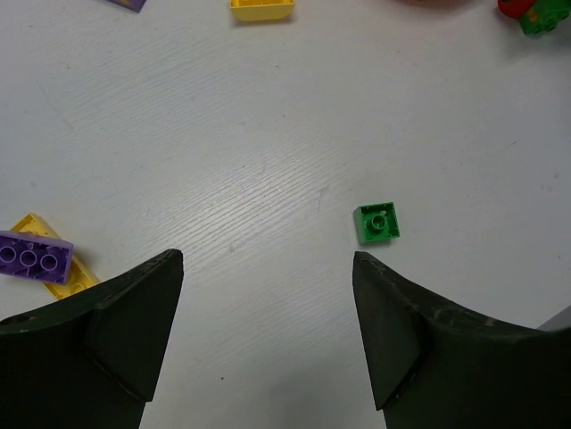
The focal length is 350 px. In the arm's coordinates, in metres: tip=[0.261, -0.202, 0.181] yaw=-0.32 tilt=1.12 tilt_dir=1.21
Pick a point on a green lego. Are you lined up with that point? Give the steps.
Green lego: at (376, 221)
Going straight down, the gripper lands at: (258, 279)
Offset right in the image ≈ 0.104 m
Offset up in the image ≈ 0.052 m
Image right, in the arm's axes = (cos(yaw), sin(yaw)) = (cos(-0.32), sin(-0.32)) = (0.949, -0.315)
Image up, in the arm's axes = (-sin(yaw), cos(yaw)) = (0.315, 0.949)
Move = offset right × image right + offset up × image up = 0.104 × (0.949, -0.315) + 0.052 × (0.315, 0.949) = (0.115, 0.017) m
Target = tip + move = (0.261, -0.202) + (0.115, 0.017) = (0.376, -0.185) m
Distance to move = √(0.115² + 0.017²) = 0.116 m
Lined up (within 0.02 m)? 0.116 ≥ 0.02, so no
